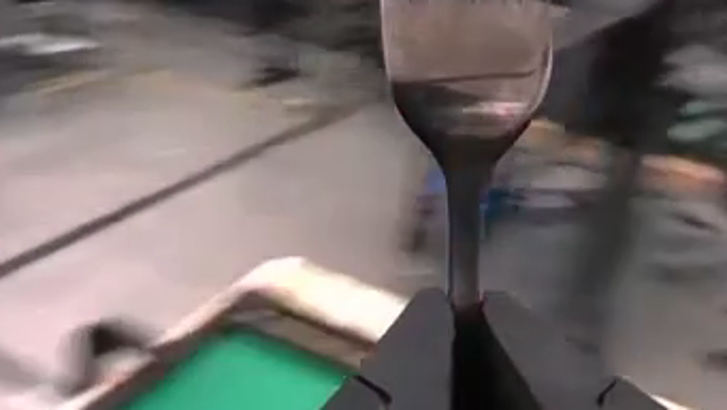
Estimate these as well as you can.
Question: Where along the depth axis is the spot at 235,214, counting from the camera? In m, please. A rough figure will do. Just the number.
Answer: 2.94

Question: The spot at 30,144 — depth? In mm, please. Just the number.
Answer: 3198

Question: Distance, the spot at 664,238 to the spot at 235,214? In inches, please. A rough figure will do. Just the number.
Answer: 81

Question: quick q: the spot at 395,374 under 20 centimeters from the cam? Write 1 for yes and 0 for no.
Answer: 1

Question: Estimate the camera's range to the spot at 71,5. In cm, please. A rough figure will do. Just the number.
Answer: 478

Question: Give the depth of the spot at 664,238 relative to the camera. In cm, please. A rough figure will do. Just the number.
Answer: 334

